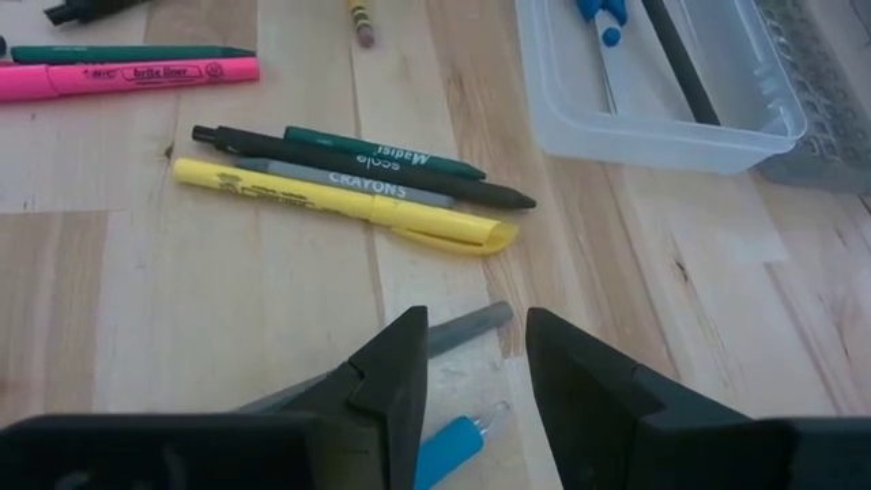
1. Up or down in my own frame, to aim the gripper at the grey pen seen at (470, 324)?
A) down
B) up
A
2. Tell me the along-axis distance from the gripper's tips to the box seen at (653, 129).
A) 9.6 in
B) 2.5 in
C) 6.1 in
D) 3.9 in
D
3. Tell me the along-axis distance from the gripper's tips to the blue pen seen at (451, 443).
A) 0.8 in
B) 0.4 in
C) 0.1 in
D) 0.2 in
A
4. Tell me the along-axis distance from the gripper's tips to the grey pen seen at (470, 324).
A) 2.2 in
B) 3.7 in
A
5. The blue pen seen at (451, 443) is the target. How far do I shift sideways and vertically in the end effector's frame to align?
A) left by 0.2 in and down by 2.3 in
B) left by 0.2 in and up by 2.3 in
A
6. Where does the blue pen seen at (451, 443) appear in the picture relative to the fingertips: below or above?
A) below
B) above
A
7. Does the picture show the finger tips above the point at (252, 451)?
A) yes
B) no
A
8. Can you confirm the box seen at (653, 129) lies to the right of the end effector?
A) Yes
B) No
A
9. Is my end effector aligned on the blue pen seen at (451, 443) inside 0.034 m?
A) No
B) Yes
A
